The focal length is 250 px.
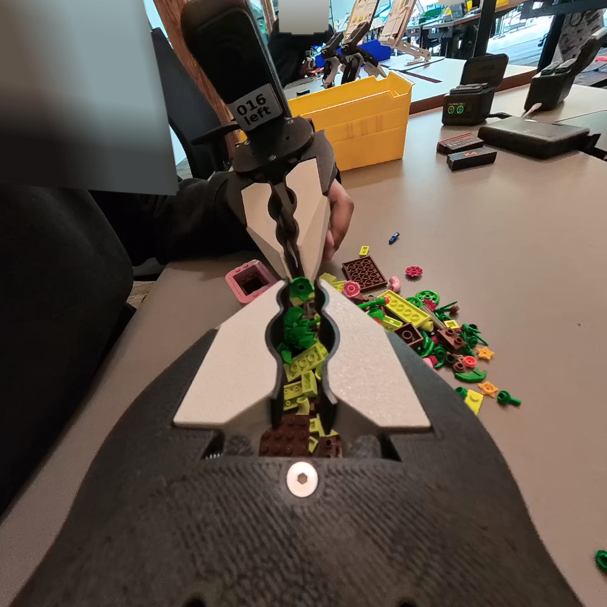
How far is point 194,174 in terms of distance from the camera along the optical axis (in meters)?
1.174

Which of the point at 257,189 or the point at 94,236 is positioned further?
the point at 94,236

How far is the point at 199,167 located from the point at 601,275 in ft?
4.334

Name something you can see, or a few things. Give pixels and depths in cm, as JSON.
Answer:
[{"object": "yellow bin", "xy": [361, 131], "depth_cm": 42.2}]

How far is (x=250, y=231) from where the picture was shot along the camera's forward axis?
7.31 inches

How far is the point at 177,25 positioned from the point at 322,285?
2026 millimetres

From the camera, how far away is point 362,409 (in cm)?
6.7

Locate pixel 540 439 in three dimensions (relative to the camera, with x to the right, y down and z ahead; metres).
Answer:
(0.130, 0.074, 0.140)

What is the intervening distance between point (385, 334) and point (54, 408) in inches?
10.78

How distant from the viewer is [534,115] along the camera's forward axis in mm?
453

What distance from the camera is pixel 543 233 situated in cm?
24.7

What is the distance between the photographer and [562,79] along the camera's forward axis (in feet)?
1.371

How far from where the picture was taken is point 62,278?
222 millimetres

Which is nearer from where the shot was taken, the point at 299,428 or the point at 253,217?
the point at 299,428

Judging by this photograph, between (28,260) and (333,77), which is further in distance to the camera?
(333,77)

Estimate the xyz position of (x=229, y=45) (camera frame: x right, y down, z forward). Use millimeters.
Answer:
(-46, -161, 159)

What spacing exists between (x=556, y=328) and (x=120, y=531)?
0.252m

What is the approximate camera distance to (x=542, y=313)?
19.1 centimetres
